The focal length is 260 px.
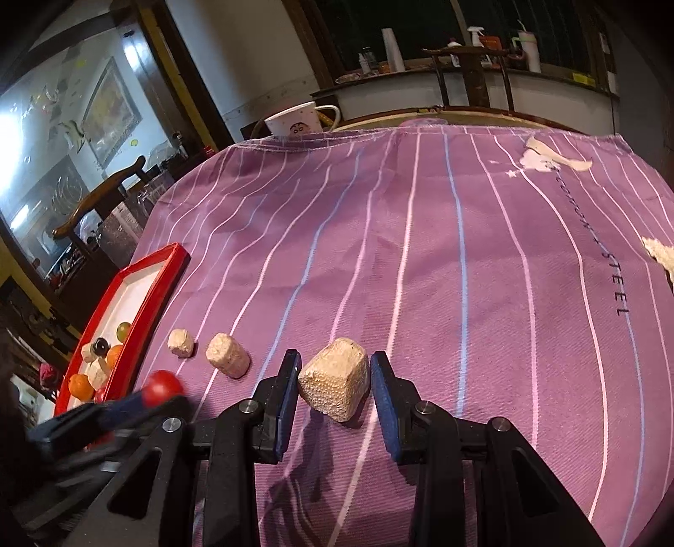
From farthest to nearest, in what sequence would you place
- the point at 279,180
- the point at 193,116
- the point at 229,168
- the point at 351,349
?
the point at 193,116
the point at 229,168
the point at 279,180
the point at 351,349

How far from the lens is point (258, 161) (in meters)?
0.434

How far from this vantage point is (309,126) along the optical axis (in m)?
0.404

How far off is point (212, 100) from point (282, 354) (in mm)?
1870

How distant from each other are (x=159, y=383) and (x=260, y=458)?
10.4 cm

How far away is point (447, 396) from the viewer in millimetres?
113

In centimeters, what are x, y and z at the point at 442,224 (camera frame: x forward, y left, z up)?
(19.2, -8.9, 5.3)

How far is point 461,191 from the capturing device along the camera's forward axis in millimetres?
222

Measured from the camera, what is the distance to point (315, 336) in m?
0.165

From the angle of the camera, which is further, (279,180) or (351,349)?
(279,180)

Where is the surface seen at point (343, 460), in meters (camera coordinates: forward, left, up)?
(0.106, -0.005, -0.083)

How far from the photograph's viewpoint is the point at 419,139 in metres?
0.336

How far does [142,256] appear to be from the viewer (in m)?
0.399

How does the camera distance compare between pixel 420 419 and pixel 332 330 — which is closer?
pixel 420 419

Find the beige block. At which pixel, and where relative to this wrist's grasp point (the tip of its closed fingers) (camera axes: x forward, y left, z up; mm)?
(334, 385), offset (-29, 1, -2)

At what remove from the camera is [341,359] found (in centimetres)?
10.8

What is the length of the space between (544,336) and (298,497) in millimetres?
157

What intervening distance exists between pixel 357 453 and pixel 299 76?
5.851 ft
